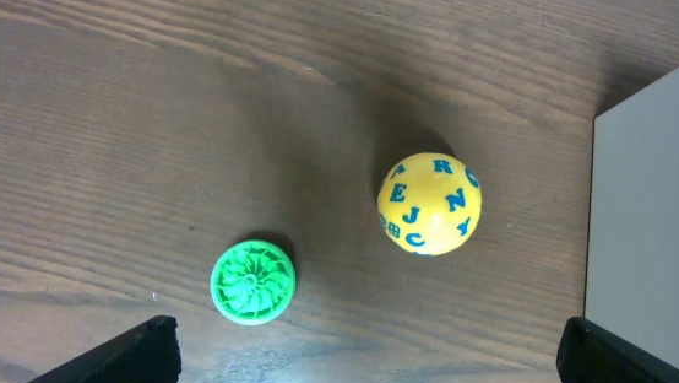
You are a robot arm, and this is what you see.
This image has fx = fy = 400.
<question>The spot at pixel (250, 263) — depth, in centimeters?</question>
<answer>25.2 centimeters</answer>
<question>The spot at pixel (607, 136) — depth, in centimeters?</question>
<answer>29.0 centimeters</answer>
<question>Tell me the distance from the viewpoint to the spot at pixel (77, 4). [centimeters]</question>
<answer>31.7 centimeters</answer>
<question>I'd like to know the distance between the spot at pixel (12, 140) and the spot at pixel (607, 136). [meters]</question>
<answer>0.432 meters</answer>
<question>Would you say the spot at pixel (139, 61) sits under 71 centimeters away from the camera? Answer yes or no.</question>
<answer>Yes</answer>
